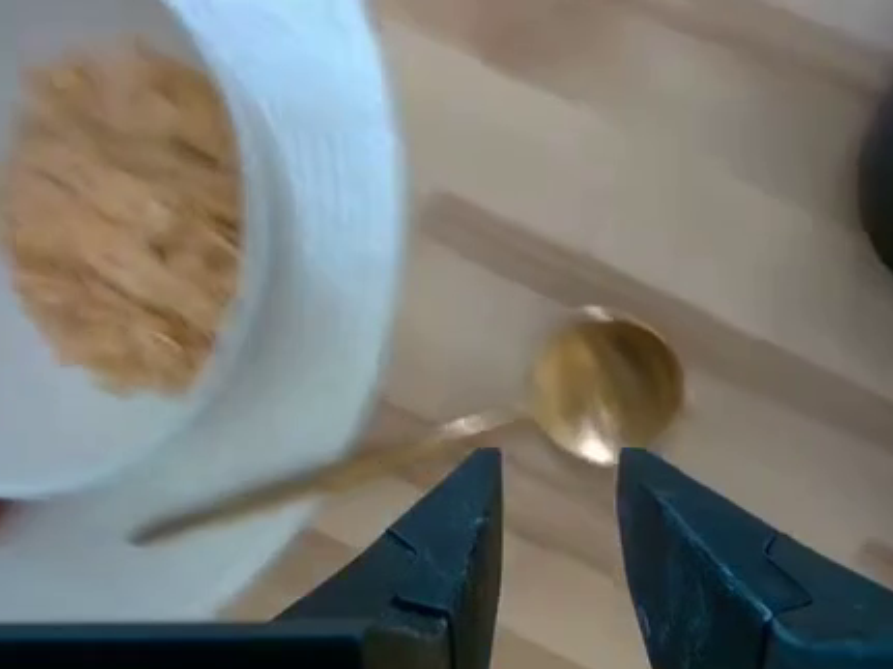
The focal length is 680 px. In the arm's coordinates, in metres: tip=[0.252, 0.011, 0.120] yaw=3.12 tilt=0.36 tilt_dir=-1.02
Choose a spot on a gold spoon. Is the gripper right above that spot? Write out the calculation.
Gold spoon: pixel (603, 404)
Going straight down, the gripper lands at: (618, 404)
Offset right in the image ≈ -0.005 m
Offset up in the image ≈ 0.000 m
Image right, in the arm's axes = (cos(yaw), sin(yaw)) = (cos(3.12), sin(3.12)) = (-1.000, 0.022)
Image up, in the arm's axes = (-sin(yaw), cos(yaw)) = (-0.022, -1.000)
Move = offset right * image right + offset up * image up = -0.005 * (-1.000, 0.022) + 0.000 * (-0.022, -1.000) = (0.005, 0.000) m
Goal = tip + move = (0.252, 0.011) + (0.005, 0.000) = (0.257, 0.011) m
Length of the move = sqrt(0.005^2 + 0.000^2) = 0.005 m
Lined up (within 0.02 m)? 0.005 < 0.02, so yes
